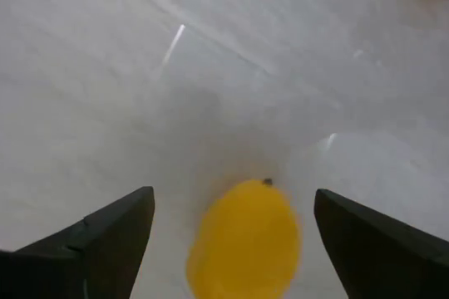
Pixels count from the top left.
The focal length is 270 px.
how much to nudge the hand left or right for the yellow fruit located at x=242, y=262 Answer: 0.003 m to the right
